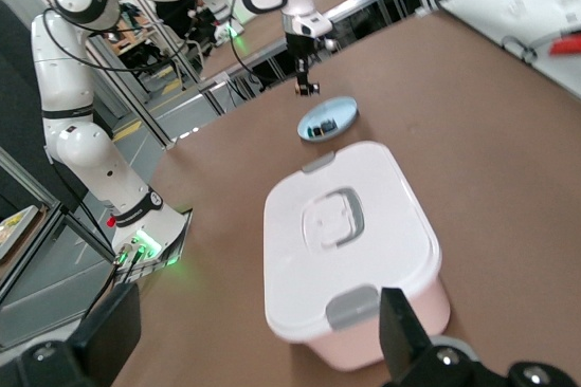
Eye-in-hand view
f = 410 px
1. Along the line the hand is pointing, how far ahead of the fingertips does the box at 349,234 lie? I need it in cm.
38.1
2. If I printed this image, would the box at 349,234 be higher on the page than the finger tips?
yes
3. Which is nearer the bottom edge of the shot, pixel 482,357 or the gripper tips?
pixel 482,357
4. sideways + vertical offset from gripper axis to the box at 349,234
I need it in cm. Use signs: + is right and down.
(9.5, 10.4)
